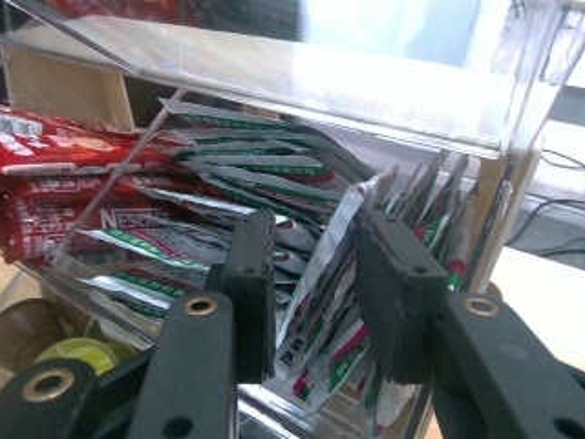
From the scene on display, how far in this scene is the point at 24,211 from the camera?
0.444 ft

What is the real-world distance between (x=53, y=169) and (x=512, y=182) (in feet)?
0.470

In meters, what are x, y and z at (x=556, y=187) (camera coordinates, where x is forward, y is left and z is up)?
(1.686, -1.108, 0.135)

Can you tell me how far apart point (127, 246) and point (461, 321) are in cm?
11.7

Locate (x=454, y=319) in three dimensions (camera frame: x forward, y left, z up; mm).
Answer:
(67, -27, -17)

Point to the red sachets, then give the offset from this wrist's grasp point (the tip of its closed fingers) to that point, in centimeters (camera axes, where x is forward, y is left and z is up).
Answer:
(13, 192), offset (1.5, 9.7, 1.5)

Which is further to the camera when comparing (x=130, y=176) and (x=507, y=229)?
(x=130, y=176)

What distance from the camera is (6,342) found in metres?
0.257

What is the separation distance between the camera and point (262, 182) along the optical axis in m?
0.160

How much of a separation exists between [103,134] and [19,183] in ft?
0.260

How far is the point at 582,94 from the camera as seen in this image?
148.7 cm

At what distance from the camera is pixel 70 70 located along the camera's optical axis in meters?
0.253

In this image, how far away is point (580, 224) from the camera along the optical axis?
1558mm

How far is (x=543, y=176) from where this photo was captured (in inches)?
68.98

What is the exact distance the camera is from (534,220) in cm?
157.4

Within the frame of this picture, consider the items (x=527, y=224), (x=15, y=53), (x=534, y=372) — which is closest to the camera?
(x=534, y=372)

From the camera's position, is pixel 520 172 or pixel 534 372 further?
pixel 520 172

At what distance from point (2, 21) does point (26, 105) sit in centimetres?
5.0
